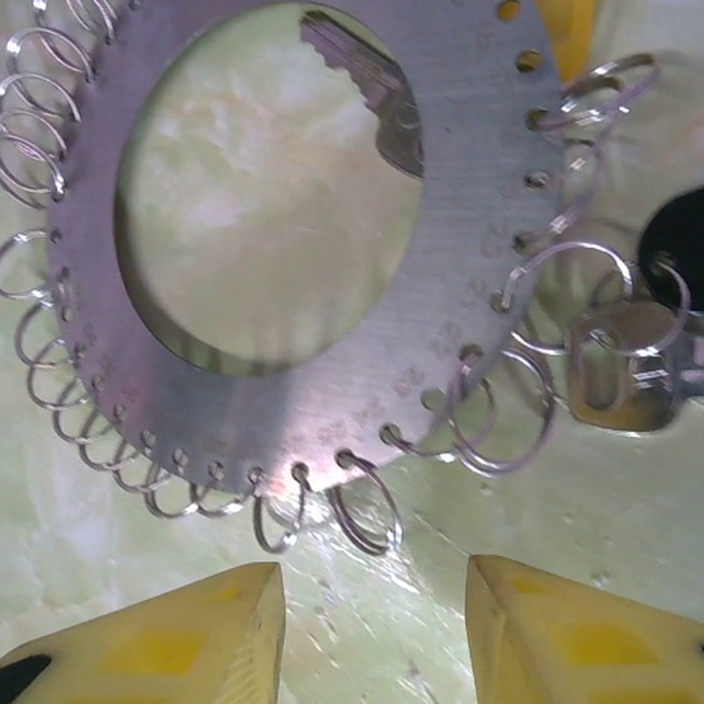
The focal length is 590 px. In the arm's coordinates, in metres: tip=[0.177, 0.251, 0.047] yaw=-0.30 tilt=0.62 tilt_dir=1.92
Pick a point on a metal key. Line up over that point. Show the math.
Metal key: at (647, 390)
Spot straight below the gripper: (441, 534)
Gap right in the picture ≈ 0.042 m
Gap up in the picture ≈ 0.030 m
Picture right, in the arm's axes = (cos(yaw), sin(yaw)) = (cos(-0.30), sin(-0.30)) = (0.955, -0.296)
Picture up, in the arm's axes = (-sin(yaw), cos(yaw)) = (0.296, 0.955)
Move = gap right * picture right + gap up * picture up = 0.042 * (0.955, -0.296) + 0.030 * (0.296, 0.955) = (0.049, 0.016) m
Target = tip + move = (0.177, 0.251) + (0.049, 0.016) = (0.226, 0.267) m
Distance to move = sqrt(0.049^2 + 0.016^2) = 0.052 m
Lined up already (within 0.02 m)? 0.052 >= 0.02, so no
